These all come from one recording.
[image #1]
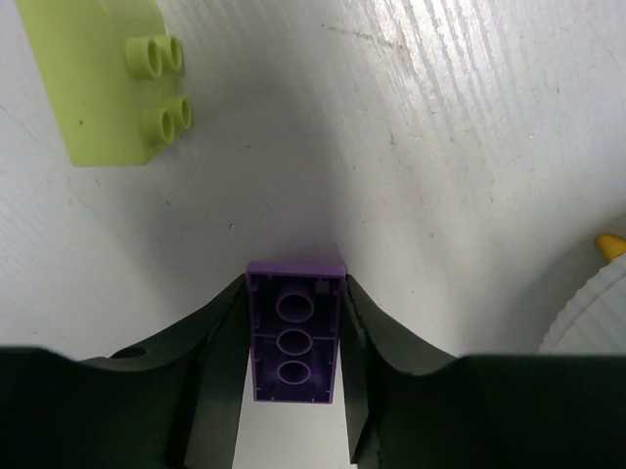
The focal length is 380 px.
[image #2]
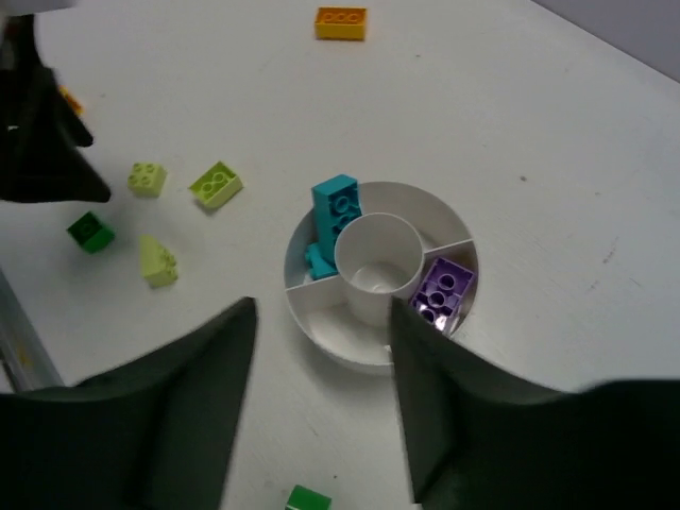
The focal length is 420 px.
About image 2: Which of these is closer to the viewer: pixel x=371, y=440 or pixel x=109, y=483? Pixel x=109, y=483
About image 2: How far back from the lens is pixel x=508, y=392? 6.9 centimeters
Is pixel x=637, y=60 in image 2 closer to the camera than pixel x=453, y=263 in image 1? No
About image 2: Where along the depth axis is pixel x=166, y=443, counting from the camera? 7.5 centimeters
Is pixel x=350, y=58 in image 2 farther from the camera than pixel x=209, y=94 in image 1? Yes
